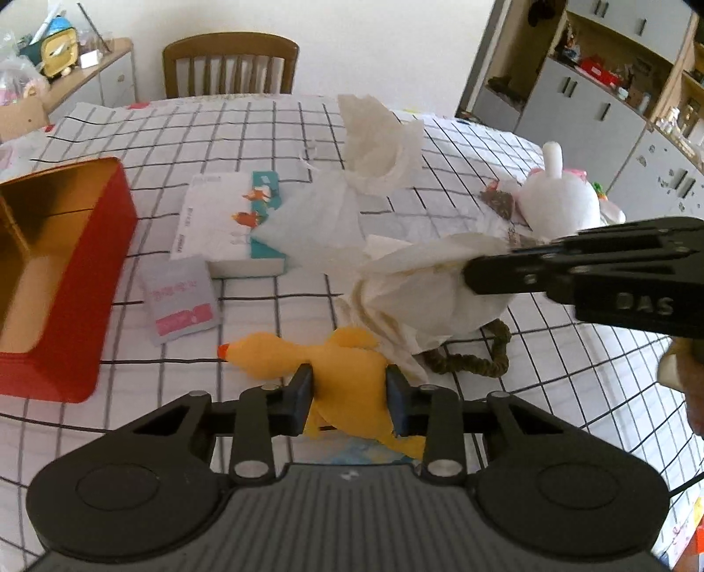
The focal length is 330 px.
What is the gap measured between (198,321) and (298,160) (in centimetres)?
22.4

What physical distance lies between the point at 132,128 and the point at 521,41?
3204 millimetres

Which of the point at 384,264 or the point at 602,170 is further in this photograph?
the point at 602,170

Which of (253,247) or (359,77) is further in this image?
(359,77)

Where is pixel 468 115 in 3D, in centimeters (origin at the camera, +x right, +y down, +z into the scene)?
(111.6, -165.0, 257.8)

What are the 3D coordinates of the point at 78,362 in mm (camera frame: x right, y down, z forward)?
(-159, 41, 143)

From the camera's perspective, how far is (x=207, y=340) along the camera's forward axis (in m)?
0.196

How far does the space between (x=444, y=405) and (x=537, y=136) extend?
8.831 ft

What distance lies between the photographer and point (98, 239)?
17.4cm

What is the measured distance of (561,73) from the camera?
1591mm

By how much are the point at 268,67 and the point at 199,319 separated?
0.977 m

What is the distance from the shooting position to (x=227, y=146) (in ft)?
1.111

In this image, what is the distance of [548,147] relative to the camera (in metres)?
0.281

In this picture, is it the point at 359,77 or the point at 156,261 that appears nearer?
the point at 156,261

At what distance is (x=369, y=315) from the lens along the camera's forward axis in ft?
0.614

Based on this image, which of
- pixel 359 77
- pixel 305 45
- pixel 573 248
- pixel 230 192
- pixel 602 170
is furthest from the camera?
pixel 602 170

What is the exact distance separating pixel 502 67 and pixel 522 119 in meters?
0.712

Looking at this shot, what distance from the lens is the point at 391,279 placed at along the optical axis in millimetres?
170

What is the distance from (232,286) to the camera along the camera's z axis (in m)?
0.225

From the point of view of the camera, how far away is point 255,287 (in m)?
0.229

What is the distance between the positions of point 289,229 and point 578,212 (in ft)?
0.984

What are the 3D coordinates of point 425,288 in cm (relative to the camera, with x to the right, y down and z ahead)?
(4.0, -0.3, 16.7)

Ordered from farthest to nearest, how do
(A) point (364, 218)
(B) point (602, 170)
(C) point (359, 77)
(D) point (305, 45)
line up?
(B) point (602, 170)
(C) point (359, 77)
(D) point (305, 45)
(A) point (364, 218)
